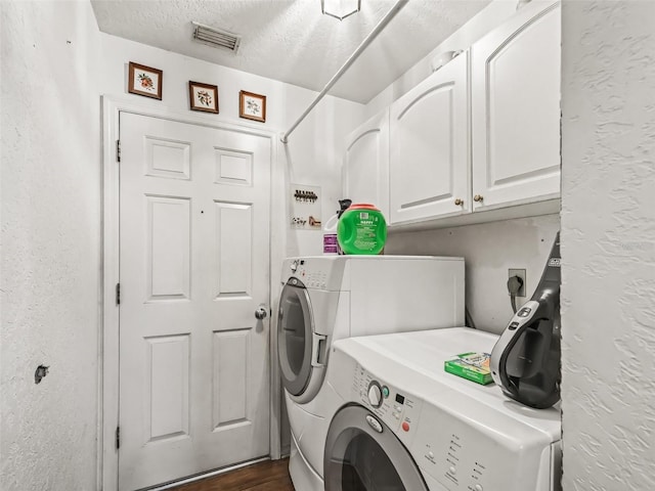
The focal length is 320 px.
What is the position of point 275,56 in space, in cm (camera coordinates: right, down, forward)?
(-31, -111, 189)

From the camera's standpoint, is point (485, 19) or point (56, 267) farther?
point (485, 19)

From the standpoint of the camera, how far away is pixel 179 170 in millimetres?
1867

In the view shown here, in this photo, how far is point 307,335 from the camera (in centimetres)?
139

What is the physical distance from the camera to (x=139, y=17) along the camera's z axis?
159cm

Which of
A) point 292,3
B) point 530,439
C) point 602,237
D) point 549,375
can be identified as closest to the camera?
point 602,237

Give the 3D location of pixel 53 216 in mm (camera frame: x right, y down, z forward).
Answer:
(-858, -91, 1003)

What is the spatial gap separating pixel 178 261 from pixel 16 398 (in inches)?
45.6

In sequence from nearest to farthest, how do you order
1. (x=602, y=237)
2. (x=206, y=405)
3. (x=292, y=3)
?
1. (x=602, y=237)
2. (x=292, y=3)
3. (x=206, y=405)

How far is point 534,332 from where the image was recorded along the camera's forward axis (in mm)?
638

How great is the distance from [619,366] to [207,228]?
6.22 ft

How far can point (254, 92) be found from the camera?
2.08m

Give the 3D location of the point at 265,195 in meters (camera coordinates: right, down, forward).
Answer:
(-0.40, -0.32, 2.07)

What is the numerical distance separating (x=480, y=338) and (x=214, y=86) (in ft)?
6.50

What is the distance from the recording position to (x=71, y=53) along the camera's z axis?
47.2 inches

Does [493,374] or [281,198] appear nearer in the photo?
[493,374]

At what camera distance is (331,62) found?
1948 mm

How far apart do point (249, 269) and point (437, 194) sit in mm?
1217

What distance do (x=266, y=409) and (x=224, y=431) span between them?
10.4 inches

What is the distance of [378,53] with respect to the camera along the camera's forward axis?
1860 millimetres

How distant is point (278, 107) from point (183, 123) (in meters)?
0.63

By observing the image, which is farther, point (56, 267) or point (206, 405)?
point (206, 405)

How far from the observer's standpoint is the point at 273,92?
7.02ft
